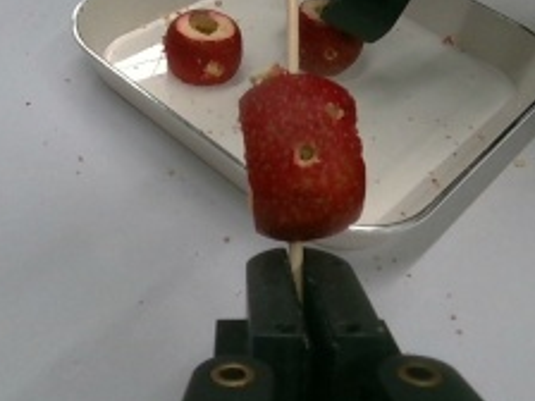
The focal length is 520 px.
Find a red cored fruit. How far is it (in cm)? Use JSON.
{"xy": [201, 36], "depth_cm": 18.4}
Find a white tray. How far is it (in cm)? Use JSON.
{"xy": [452, 82], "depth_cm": 21.5}
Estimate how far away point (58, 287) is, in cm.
14.5
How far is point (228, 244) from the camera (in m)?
0.160
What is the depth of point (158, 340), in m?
0.139
